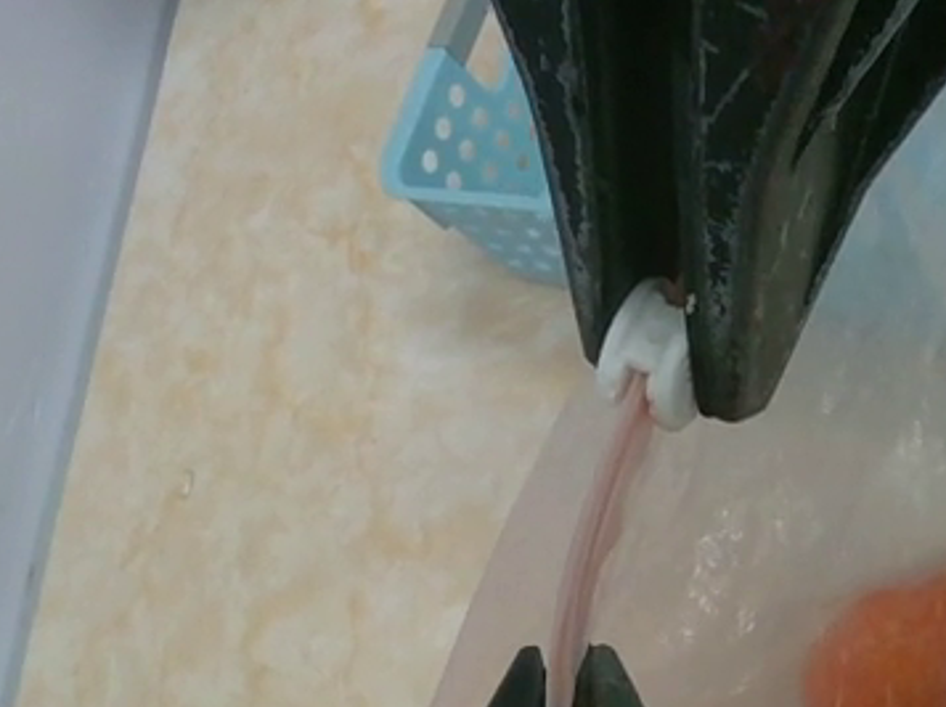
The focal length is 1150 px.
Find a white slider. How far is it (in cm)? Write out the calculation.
Pixel: (647, 348)
Edges: (633, 286), (649, 414)
Size in pixels = √((649 - 633)² + (414 - 286)²) = 129 px
Actual size ≈ 1.4 cm
Depth = focal length × actual size / size in pixels = 1150 × 1.4 / 129 = 12.5 cm
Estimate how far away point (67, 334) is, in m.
0.640
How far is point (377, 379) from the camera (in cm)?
52.1
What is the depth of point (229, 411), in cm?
56.1
